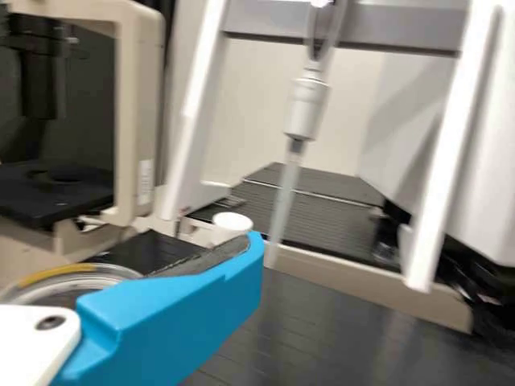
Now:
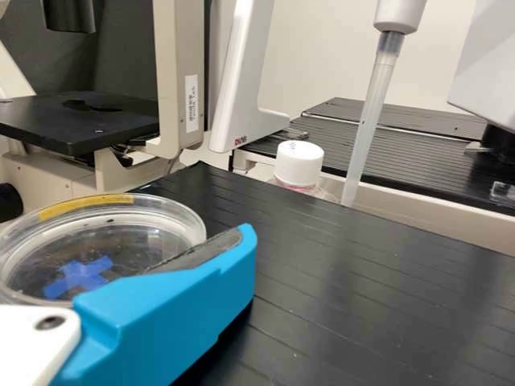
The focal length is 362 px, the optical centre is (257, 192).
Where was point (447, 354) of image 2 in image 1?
[315, 373]
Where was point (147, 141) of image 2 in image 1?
[103, 211]
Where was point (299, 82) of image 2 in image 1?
[243, 145]
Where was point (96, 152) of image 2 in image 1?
[57, 222]
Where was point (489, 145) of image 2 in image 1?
[388, 213]
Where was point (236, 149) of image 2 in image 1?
[182, 217]
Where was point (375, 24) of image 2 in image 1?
[285, 133]
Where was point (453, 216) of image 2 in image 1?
[349, 273]
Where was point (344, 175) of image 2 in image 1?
[269, 240]
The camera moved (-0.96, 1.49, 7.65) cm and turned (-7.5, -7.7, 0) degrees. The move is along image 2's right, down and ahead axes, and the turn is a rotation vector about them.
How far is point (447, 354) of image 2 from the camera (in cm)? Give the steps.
In image 1: (315, 373)
Lens distortion: small
Corrected for the turn = (315, 373) rotated by (7.5, 7.7, 0) degrees = (362, 321)
Parallax in x = 362 - 447 = -85 px
Pixels from centre = 362 - 257 = 105 px
Depth = (focal length · move right - pixels from centre · move ahead) / parallax = (362 · (-0.96) - 105 · 7.65) / (-85) = (-347.52 - 803.25) / (-85) = -1150.77 / (-85) = 13.5 cm
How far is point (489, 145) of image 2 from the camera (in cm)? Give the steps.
In image 1: (388, 213)
Lens distortion: small
Corrected for the turn = (388, 213) rotated by (7.5, 7.7, 0) degrees = (446, 165)
Parallax in x = 446 - 489 = -43 px
Pixels from centre = 446 - 257 = 189 px
Depth = (focal length · move right - pixels from centre · move ahead) / parallax = (362 · (-0.96) - 189 · 7.65) / (-43) = (-347.52 - 1445.85) / (-43) = -1793.37 / (-43) = 41.7 cm
